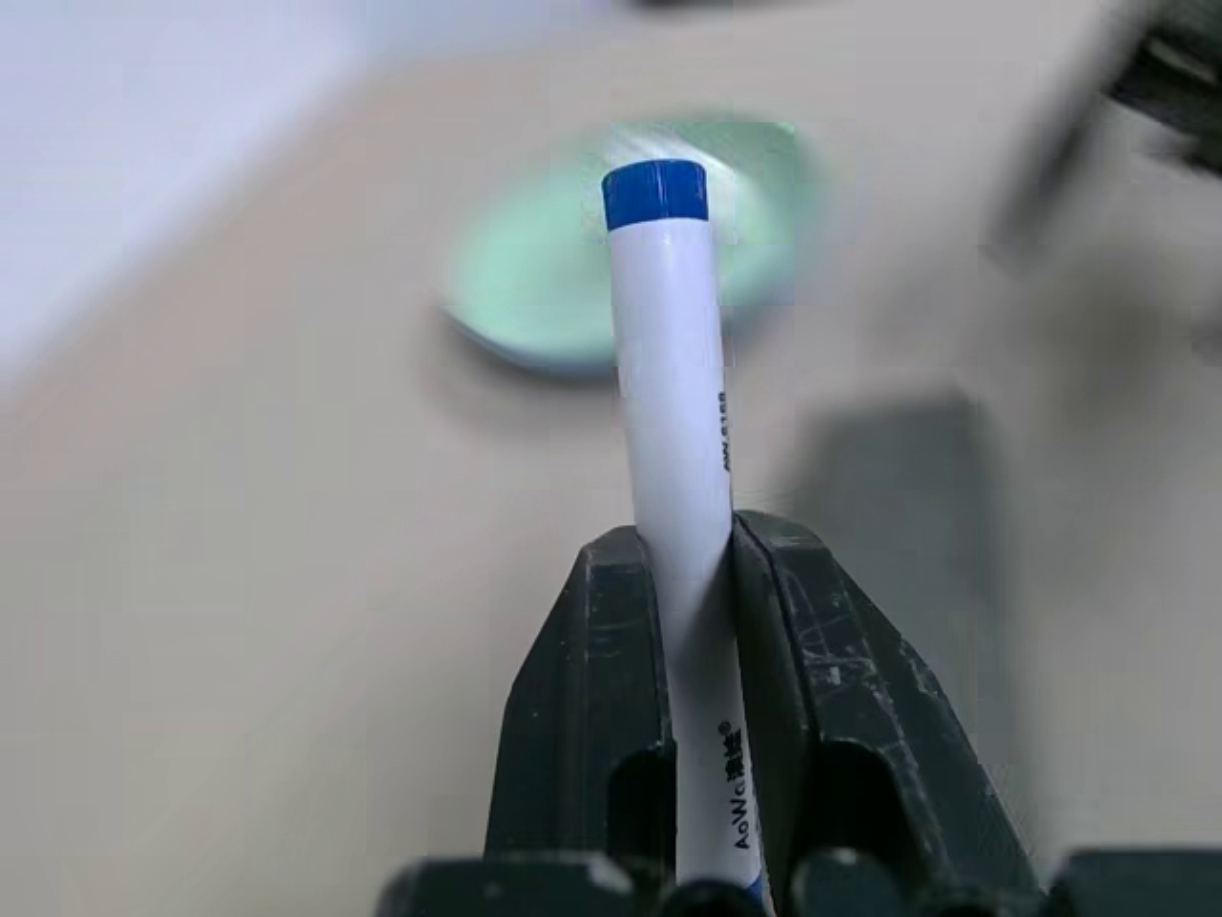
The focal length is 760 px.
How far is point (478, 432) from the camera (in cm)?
32.7
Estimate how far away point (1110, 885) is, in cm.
4.8
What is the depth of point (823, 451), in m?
0.267
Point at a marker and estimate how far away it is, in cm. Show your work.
Pixel: (673, 438)
Endpoints: (638, 531), (731, 523)
Size in pixels = √((731 - 638)² + (531 - 523)²) = 93 px
Real size ≈ 1.2 cm
Depth = focal length · real size / size in pixels = 760 · 1.2 / 93 = 9.8 cm
